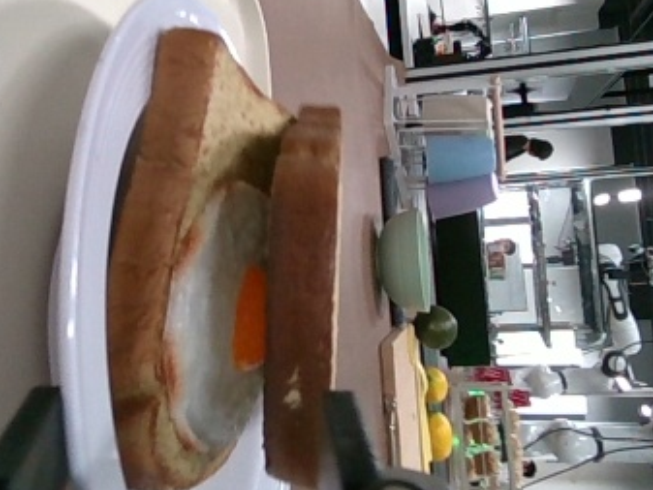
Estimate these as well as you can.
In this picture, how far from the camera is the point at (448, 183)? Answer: 48.8 inches
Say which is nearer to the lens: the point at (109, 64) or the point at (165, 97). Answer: The point at (109, 64)
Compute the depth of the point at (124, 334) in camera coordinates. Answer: 8.1 inches
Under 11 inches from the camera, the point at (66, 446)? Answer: Yep
